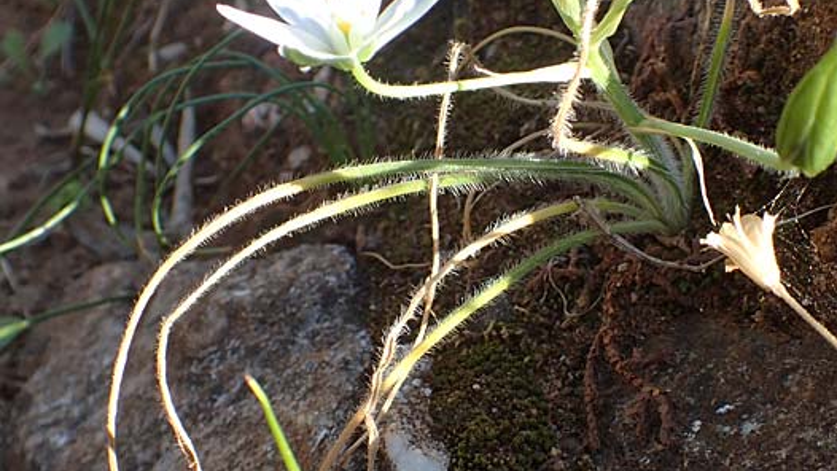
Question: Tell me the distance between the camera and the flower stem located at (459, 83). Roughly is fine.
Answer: It's roughly 214mm from the lens.

